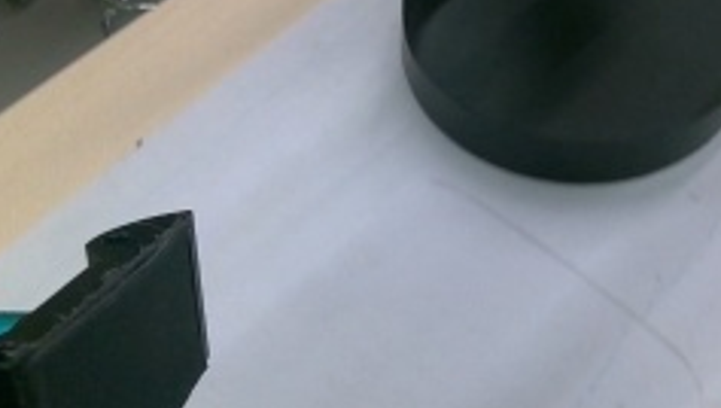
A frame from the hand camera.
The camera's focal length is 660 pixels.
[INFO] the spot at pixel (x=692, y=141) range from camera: 240 millimetres.
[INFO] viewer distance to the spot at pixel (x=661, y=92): 266 millimetres.
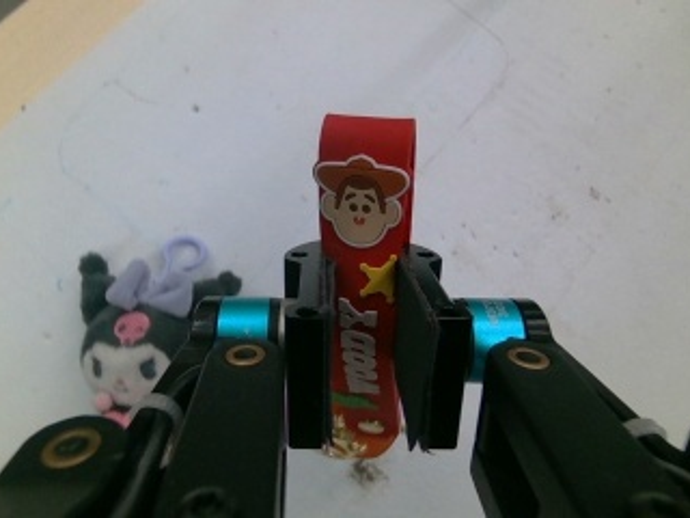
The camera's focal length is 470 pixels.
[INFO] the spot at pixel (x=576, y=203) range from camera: 332 millimetres.
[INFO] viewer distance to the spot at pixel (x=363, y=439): 147 millimetres.
